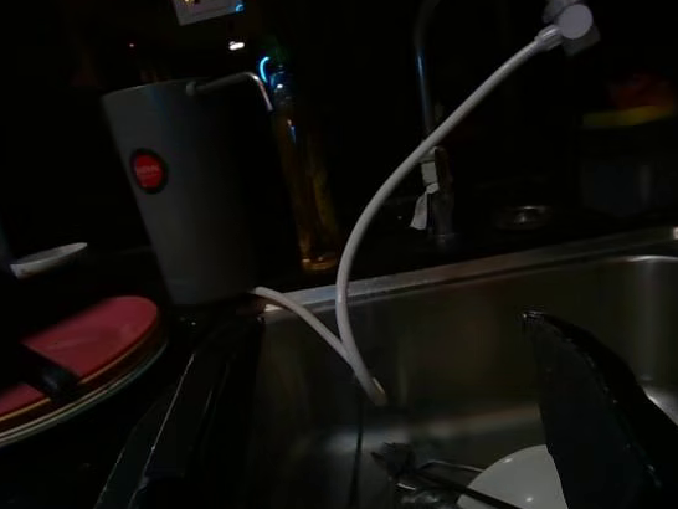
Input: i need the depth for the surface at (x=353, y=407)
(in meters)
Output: 0.593
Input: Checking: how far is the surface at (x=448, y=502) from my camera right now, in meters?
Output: 0.518
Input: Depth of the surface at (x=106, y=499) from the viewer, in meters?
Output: 0.065
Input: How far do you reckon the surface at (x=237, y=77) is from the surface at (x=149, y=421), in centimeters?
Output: 46.4
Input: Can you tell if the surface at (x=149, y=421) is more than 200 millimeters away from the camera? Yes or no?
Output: No
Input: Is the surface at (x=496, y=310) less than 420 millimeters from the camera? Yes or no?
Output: No
